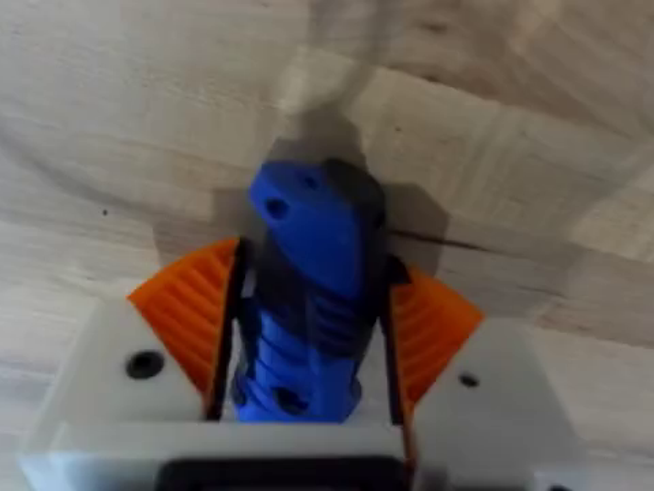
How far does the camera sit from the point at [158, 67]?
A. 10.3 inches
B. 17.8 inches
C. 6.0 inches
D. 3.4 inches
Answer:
C
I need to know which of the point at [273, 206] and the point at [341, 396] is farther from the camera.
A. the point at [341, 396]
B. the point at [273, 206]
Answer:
A
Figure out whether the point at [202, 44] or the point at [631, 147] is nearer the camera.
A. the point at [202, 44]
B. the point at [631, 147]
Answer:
A
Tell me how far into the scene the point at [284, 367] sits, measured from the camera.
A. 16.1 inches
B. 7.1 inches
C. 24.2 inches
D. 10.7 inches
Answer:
B
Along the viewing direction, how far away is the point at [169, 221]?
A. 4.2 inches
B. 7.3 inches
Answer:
B
